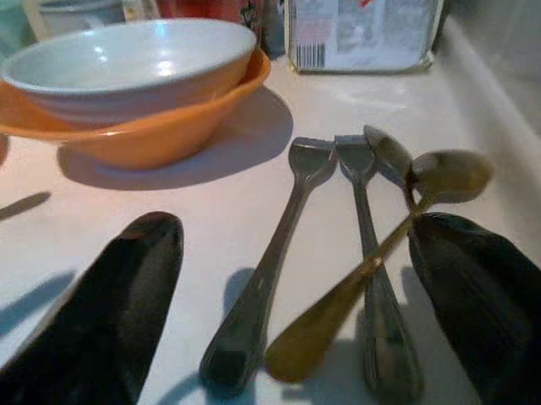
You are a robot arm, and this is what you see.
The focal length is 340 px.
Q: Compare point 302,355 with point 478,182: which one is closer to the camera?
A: Point 302,355
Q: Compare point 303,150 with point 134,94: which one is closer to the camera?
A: Point 134,94
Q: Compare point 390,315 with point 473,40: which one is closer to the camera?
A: Point 390,315
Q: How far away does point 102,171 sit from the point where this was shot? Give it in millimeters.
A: 239 mm
